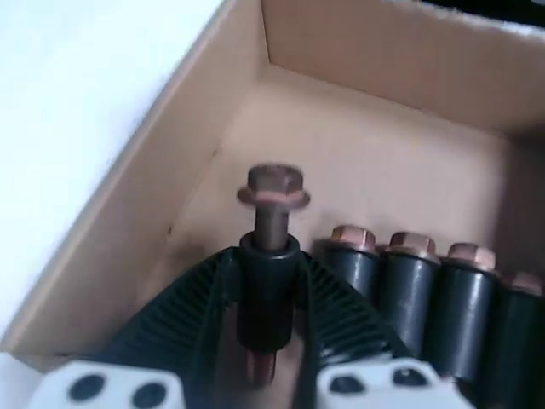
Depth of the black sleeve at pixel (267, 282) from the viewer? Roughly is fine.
0.12 m.
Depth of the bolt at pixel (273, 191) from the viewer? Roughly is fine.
0.11 m.
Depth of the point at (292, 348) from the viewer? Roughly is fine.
0.15 m.
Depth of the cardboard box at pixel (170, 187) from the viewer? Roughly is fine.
0.16 m.
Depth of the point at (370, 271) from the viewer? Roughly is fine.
0.14 m.
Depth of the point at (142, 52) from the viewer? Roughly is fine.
0.22 m.
